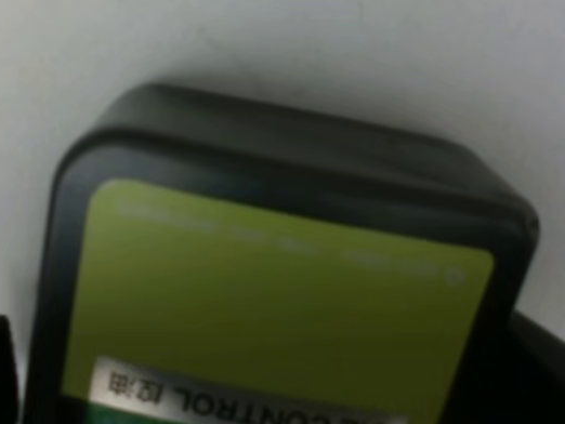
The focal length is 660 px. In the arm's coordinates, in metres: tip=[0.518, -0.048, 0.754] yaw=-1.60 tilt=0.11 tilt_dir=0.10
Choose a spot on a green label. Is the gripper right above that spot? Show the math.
Green label: pixel (232, 294)
Going straight down, the gripper lands at: (234, 338)
Error right in the picture ≈ -0.002 m
Error up in the picture ≈ 0.022 m
Picture right, in the arm's axes = (cos(yaw), sin(yaw)) = (cos(-1.60), sin(-1.60)) = (-0.029, -1.000)
Picture up, in the arm's axes = (-sin(yaw), cos(yaw)) = (1.000, -0.029)
Move = error right · picture right + error up · picture up = -0.002 · (-0.029, -1.000) + 0.022 · (1.000, -0.029) = (0.022, 0.001) m
Goal = tip + move = (0.518, -0.048) + (0.022, 0.001) = (0.540, -0.047) m
Length of the move = √(0.022² + 0.001²) = 0.022 m
Lined up (within 0.02 m)? 0.022 ≥ 0.02, so no
